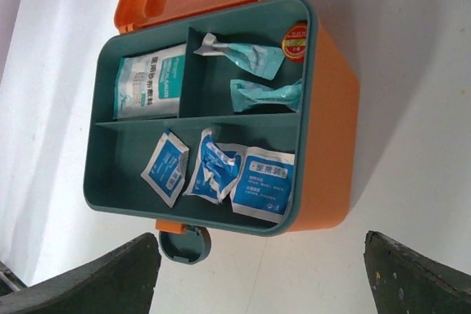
Euclidean distance to the gripper's fingertips: which is smaller, that of the small teal latch @ (185, 244) or that of the flat white-and-teal pack @ (150, 82)? Name the object.
the small teal latch
Is the gripper to the right or left of the teal tray @ (195, 121) in the image?
right
From the small teal latch @ (185, 244), is the teal tray @ (195, 121) down or up in the frame?
up
